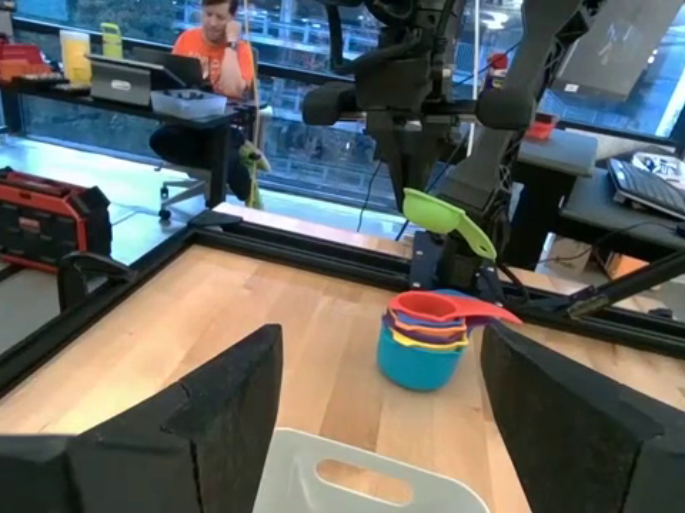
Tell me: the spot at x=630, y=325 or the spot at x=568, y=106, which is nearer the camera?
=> The spot at x=630, y=325
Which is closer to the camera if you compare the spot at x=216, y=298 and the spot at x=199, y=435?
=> The spot at x=199, y=435
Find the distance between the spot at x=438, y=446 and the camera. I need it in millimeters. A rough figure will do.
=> 385 millimeters
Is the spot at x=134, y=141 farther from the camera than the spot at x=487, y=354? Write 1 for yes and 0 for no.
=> 1
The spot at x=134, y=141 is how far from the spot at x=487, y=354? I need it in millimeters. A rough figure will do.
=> 3764 millimeters
